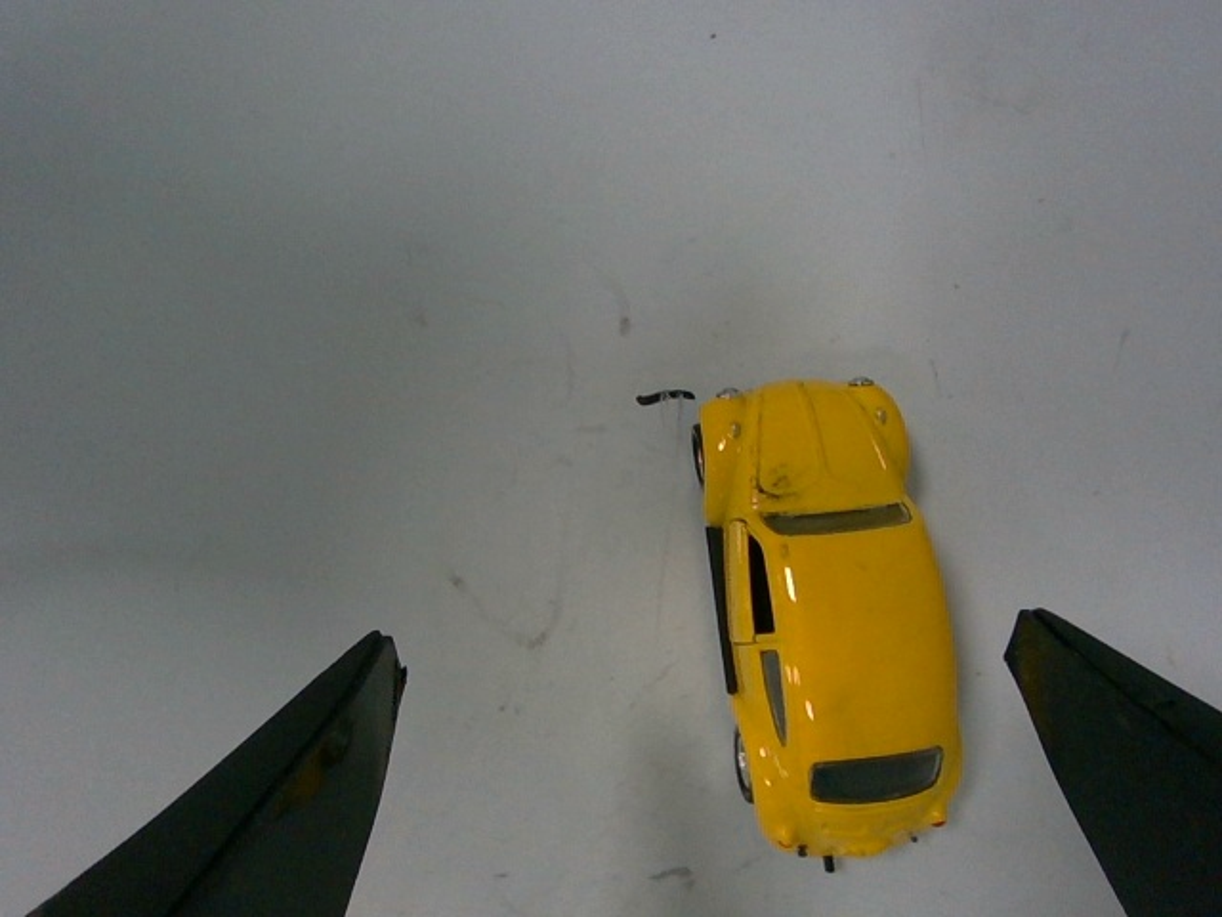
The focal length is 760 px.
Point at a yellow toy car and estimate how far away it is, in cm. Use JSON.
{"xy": [833, 621], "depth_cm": 14.4}
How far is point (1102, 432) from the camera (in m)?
0.203
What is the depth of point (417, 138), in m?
0.218
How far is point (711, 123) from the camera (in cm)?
22.4
